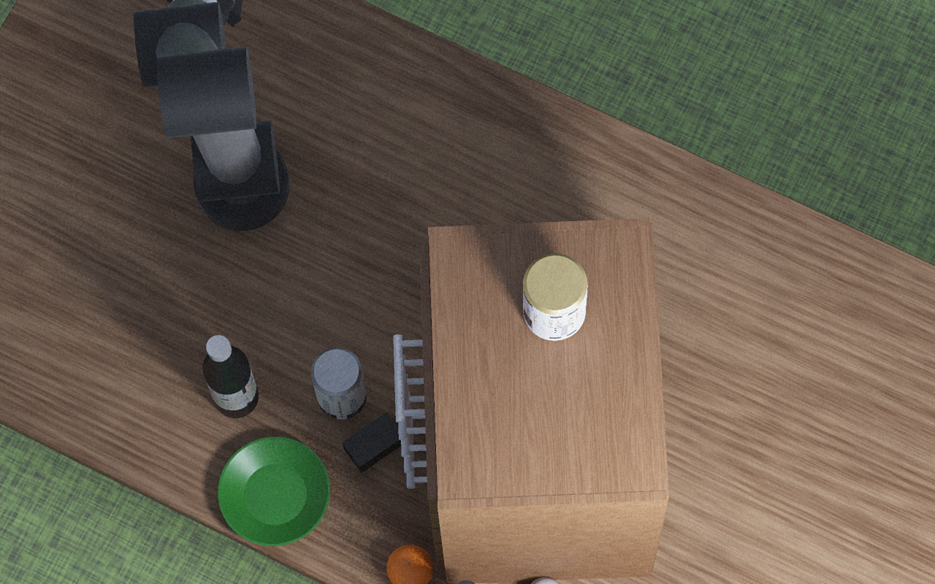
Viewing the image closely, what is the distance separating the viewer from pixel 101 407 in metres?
3.670

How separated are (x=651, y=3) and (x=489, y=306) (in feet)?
4.649

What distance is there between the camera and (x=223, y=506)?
11.823 ft

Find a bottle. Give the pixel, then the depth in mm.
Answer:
(229, 378), 3513 mm

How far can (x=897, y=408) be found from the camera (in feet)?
11.972

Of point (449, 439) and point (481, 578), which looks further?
point (481, 578)

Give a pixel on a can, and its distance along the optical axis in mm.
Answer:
(339, 383), 3547 mm

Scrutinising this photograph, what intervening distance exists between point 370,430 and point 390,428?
2.6 centimetres

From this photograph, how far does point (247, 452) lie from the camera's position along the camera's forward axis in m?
3.629

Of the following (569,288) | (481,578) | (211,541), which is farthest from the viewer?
(211,541)

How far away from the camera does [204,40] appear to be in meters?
3.359

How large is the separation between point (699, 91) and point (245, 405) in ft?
3.974

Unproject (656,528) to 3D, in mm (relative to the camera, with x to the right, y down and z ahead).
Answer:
(228, 285, 3321)

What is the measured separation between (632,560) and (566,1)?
53.29 inches

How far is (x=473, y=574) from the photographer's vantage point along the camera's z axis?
3532mm

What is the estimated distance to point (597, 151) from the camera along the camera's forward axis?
3769 mm

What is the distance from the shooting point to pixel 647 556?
3471 mm

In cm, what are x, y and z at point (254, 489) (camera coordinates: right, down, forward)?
(-28.0, 26.0, 362.7)

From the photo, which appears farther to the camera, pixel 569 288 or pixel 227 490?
pixel 227 490
